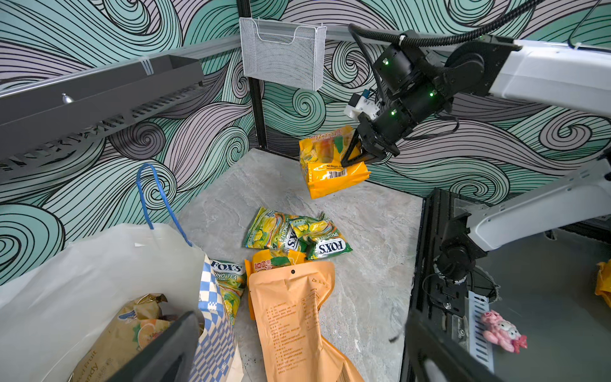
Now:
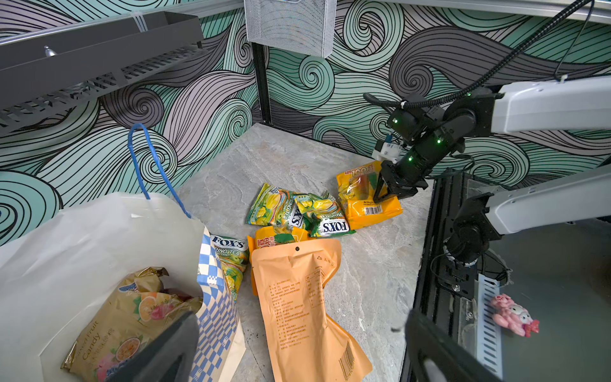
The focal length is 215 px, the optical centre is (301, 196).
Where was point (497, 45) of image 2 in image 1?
hidden
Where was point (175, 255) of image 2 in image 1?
[174, 281]
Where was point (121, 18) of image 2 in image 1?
[130, 62]
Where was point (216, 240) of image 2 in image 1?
[214, 264]
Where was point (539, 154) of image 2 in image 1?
[517, 175]
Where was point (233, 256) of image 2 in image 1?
[231, 280]
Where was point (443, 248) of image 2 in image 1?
[434, 266]
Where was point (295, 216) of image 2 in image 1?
[291, 238]
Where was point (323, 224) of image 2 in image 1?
[319, 246]
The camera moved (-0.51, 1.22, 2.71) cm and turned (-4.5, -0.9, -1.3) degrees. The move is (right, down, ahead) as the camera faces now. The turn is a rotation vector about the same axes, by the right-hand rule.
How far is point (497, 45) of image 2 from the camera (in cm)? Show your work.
Match in image 1: hidden, so can't triangulate
Estimated depth ≈ 49.5 cm
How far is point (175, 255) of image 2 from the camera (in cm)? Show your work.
Match in image 1: (174, 281)
Lens distortion: small
With the camera's turn undone = (174, 281) rotated by (4.5, 0.9, 1.3) degrees = (180, 259)
Disparity in x = 180 - 175 = 5 px, too small to triangulate
Estimated depth ≈ 39.9 cm
